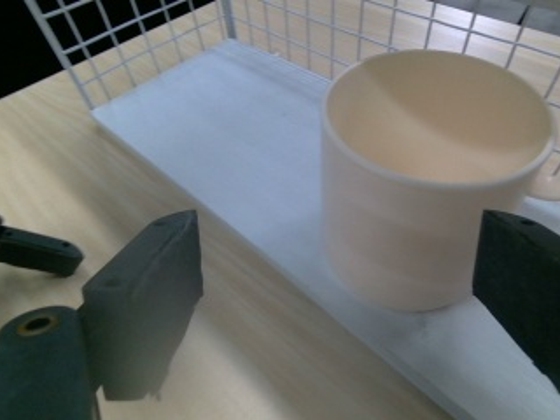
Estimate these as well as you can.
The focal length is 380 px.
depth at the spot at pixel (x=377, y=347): 17.6 centimetres
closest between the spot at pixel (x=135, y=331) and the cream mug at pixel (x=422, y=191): the spot at pixel (x=135, y=331)
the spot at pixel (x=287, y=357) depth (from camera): 18.9 centimetres
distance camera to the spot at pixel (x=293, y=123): 28.3 centimetres
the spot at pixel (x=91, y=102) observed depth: 32.0 centimetres
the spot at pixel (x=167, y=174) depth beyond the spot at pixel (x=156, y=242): 17.8 centimetres
